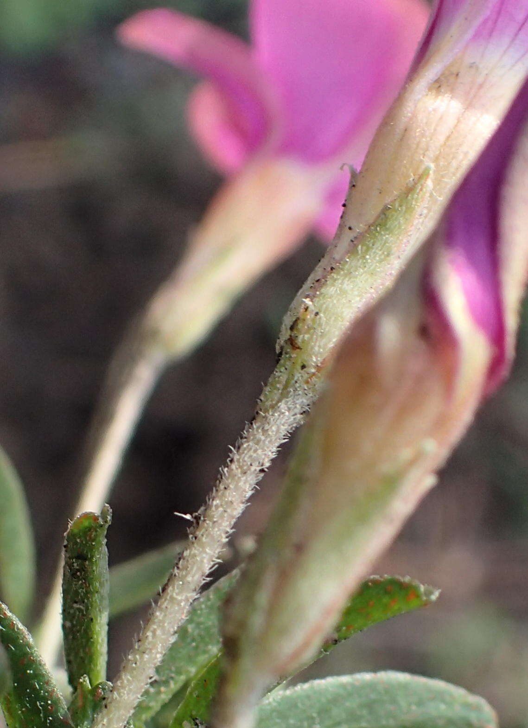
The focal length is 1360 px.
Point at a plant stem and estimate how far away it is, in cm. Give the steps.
Location: (105, 456)
Edge pixels: (44, 657), (143, 348)
Apparent size = sqrt((143 - 44)^2 + (657 - 348)^2) = 324 px
True size: about 1.5 cm
Distance from the camera = focal length * true size / apparent size = 1360 * 1.5 / 324 = 6.3 cm
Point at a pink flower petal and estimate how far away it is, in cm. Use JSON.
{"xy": [223, 73], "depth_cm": 7.0}
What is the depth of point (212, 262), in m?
0.07
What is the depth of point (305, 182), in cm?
7.2
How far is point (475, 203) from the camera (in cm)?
4.0
